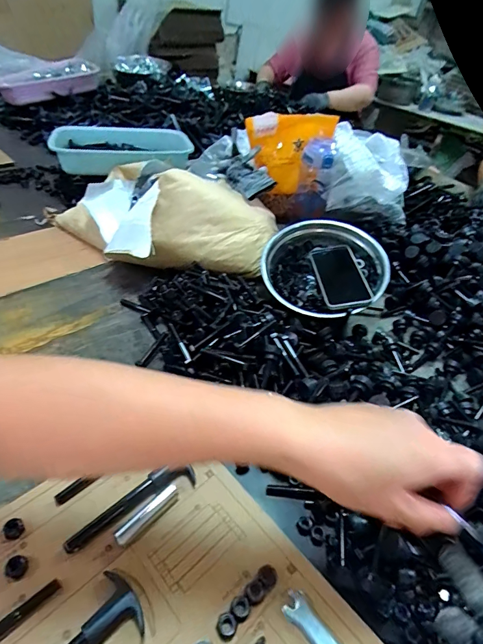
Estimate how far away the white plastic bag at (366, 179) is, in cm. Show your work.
Edges: (347, 123), (333, 213)
Real size ≈ 20.4 cm
Size in pixels = √((347 − 333)² + (213 − 123)²) = 91 px
Focal length ≈ 370 px
Depth = focal length × real size / size in pixels = 370 × 20.4 / 91 = 82.9 cm
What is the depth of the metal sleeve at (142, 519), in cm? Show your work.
Edges: (117, 543), (177, 489)
Real size ≈ 7.8 cm
Size in pixels = √((177 − 117)² + (543 − 489)²) = 81 px
Depth = focal length × real size / size in pixels = 370 × 7.8 / 81 = 35.6 cm
